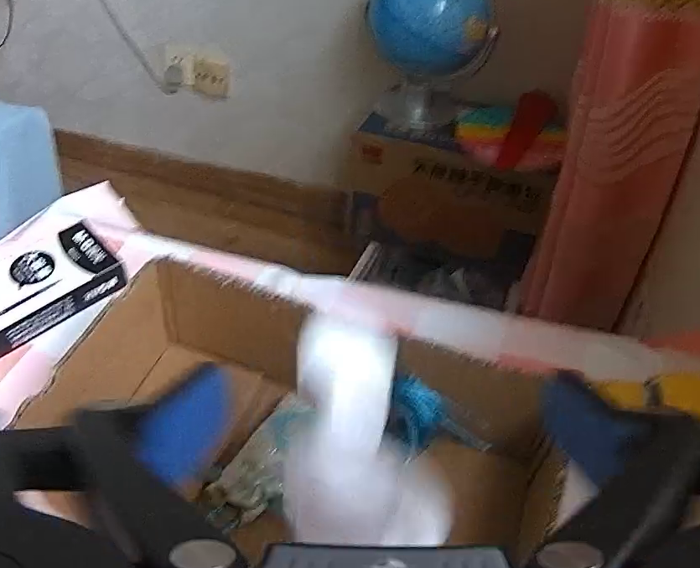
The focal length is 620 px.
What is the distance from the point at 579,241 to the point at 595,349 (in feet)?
1.313

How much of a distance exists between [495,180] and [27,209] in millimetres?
703

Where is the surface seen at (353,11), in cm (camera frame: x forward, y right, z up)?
(108.6, 0.1, 50.6)

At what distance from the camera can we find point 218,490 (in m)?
0.280

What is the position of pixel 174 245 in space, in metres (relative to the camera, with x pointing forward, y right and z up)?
(0.445, -0.128, 0.026)

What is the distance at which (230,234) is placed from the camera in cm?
134.9

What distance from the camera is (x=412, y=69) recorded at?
3.092 feet

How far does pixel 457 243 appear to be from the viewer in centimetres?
103.3

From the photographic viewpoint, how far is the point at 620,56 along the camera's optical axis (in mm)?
601

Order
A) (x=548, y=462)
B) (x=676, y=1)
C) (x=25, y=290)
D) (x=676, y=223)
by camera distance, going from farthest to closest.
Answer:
(x=676, y=223) > (x=676, y=1) > (x=25, y=290) > (x=548, y=462)

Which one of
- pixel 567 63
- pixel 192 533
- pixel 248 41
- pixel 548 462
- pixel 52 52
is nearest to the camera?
pixel 192 533

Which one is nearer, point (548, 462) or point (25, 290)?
point (548, 462)

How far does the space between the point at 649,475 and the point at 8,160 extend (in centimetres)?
87.1

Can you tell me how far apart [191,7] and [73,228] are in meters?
0.930

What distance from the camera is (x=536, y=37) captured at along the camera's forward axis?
100.6 centimetres

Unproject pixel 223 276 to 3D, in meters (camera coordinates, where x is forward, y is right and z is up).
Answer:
(0.319, -0.065, 0.004)

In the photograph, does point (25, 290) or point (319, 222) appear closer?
point (25, 290)

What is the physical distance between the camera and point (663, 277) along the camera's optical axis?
2.234ft

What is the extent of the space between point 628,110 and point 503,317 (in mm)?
377

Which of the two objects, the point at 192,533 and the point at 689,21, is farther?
the point at 689,21

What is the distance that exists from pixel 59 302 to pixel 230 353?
12.9 cm

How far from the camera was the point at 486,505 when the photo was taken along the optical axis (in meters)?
0.292

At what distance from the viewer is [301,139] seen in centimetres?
129.2
